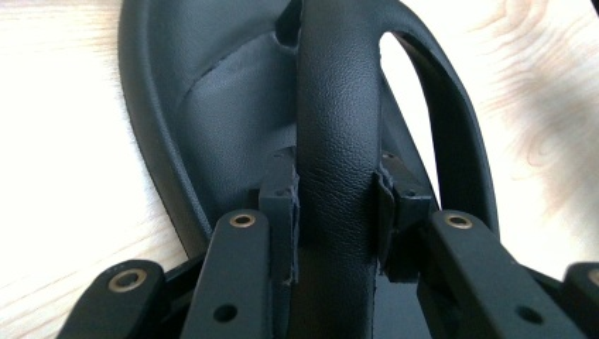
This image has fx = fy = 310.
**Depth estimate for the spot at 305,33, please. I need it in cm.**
roughly 8.2 centimeters

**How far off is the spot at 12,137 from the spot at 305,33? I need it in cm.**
roughly 10.4 centimeters

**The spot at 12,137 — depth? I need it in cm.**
roughly 10.2 centimeters

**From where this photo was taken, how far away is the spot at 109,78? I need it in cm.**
roughly 11.9 centimeters

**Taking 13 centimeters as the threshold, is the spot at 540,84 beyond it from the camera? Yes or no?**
yes

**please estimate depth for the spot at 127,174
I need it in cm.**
roughly 11.5 centimeters

